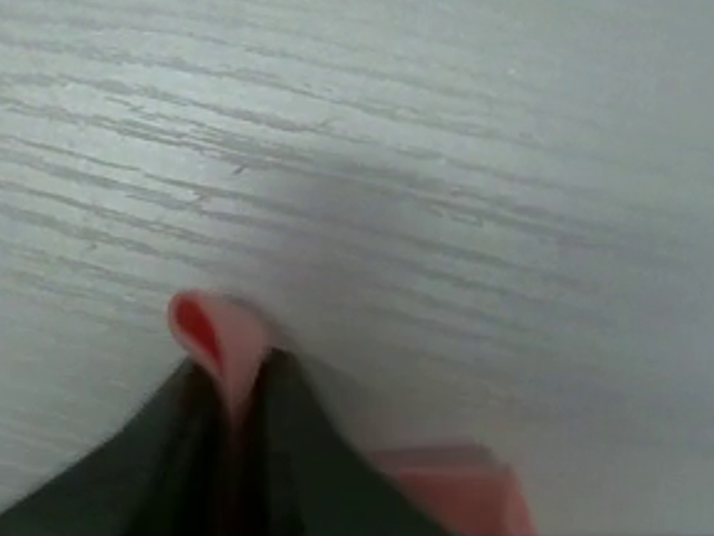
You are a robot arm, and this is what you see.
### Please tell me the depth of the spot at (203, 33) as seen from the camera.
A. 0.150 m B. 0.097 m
A

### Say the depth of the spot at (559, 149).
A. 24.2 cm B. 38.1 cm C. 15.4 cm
C

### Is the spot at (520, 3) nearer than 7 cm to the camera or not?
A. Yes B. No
B

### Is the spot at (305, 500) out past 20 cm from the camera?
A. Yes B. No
B

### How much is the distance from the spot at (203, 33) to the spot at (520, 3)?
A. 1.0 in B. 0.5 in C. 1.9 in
C

